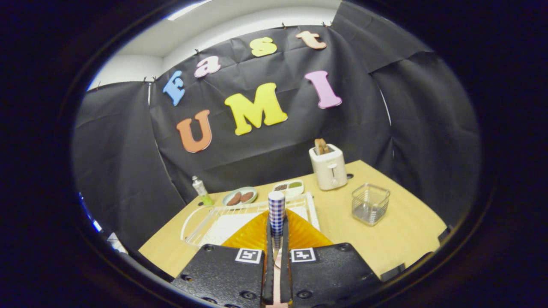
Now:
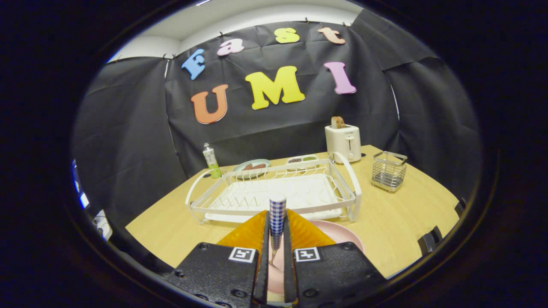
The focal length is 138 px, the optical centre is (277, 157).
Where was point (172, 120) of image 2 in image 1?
[162, 149]
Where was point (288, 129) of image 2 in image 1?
[273, 153]
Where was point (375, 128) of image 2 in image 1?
[366, 139]
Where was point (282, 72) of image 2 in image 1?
[261, 91]
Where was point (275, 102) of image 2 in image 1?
[258, 125]
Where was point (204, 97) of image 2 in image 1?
[188, 125]
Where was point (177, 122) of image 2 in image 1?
[167, 151]
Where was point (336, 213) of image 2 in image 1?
hidden
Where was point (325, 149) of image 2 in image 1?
[312, 172]
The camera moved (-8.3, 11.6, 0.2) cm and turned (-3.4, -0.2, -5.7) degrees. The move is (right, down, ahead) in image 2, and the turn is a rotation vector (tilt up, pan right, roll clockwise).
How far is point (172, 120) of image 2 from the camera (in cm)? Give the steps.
Same point in image 1: (162, 149)
Lens distortion: too large to triangulate
Depth by eye ≈ 82.2 cm
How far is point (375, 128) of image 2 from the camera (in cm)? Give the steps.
Same point in image 1: (366, 139)
Lens distortion: too large to triangulate
Depth by eye ≈ 81.3 cm
